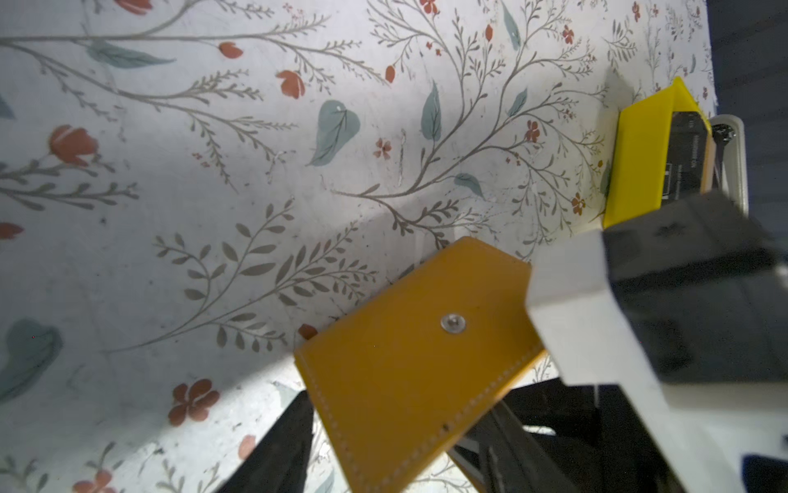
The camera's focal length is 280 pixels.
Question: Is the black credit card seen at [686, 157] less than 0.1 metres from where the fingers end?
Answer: no

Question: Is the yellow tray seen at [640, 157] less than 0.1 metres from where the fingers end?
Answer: no

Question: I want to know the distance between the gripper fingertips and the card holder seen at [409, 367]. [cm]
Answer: Measured from the fingertips, the card holder seen at [409, 367] is 1.3 centimetres away.

